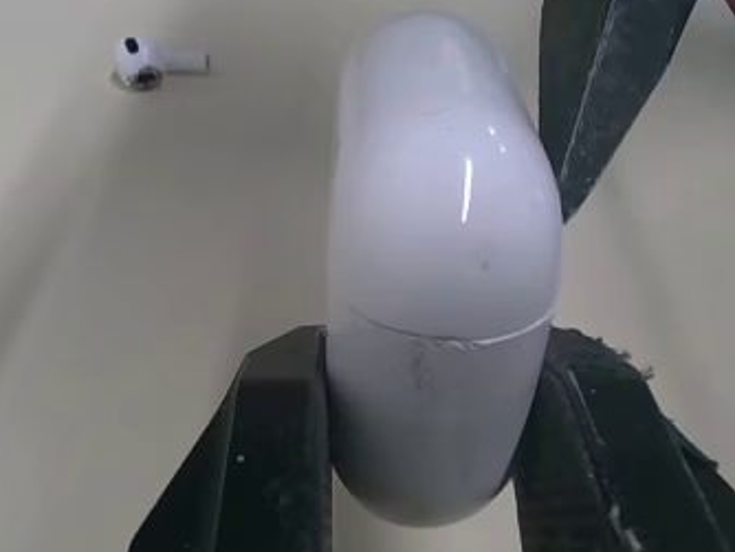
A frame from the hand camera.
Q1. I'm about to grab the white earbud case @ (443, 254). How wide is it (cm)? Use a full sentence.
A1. To grasp the white earbud case @ (443, 254), the gripper must open about 1.9 cm.

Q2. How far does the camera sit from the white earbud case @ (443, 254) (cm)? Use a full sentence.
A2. From the viewpoint of this photo, the white earbud case @ (443, 254) is 6.8 cm away.

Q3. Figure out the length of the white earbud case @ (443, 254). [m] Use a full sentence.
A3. The longest side of the white earbud case @ (443, 254) is approximately 0.050 m.

